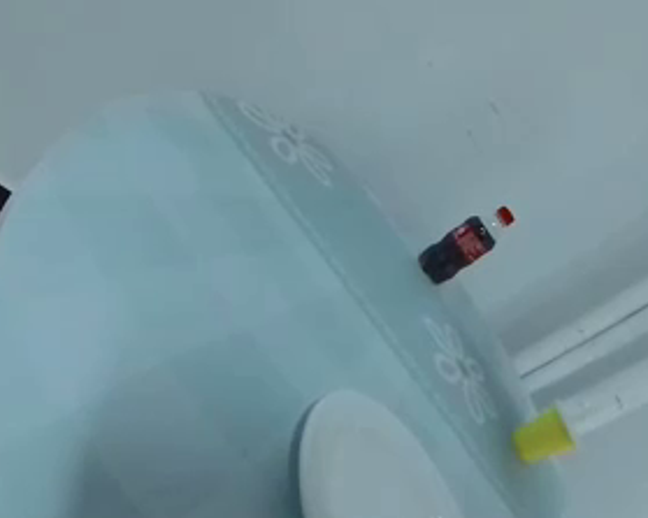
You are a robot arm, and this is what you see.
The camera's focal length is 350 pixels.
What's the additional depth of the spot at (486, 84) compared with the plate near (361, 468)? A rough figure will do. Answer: Around 54 cm.
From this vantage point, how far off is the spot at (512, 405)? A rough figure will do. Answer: Around 47 cm.
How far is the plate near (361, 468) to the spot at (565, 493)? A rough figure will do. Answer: Around 55 cm.
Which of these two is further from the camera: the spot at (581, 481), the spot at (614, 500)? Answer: The spot at (581, 481).
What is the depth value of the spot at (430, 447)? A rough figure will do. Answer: Around 23 cm.
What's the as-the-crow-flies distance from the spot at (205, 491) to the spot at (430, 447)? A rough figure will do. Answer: Around 19 cm.
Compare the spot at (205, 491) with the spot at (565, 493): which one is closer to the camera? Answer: The spot at (205, 491).
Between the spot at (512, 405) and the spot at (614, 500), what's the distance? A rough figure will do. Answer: Around 43 cm.
